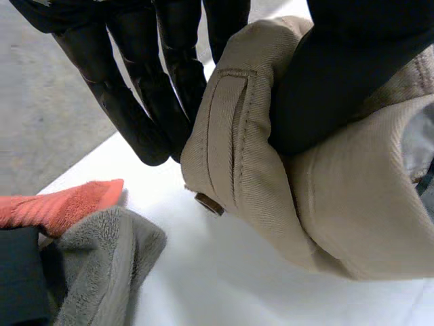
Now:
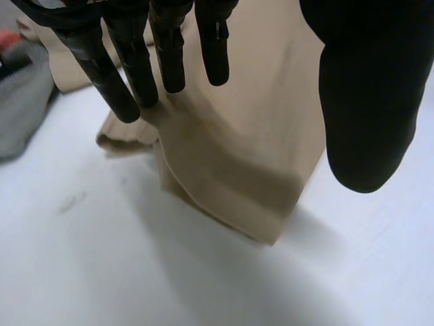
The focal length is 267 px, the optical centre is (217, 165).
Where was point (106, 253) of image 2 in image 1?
out of view
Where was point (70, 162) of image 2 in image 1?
out of view
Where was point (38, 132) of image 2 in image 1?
out of view
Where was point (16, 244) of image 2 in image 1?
out of view
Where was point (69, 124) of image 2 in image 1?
out of view
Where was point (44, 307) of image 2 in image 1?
out of view
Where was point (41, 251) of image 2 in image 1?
out of view
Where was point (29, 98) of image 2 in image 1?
out of view
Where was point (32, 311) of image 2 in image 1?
out of view
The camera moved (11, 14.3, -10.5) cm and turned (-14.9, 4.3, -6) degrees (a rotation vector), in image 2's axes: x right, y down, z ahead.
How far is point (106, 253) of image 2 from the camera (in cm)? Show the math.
Same point in image 1: out of view, so can't triangulate
Depth ≈ 18.8 cm
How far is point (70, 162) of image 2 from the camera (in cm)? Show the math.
Same point in image 1: out of view, so can't triangulate
Depth ≈ 25.8 cm
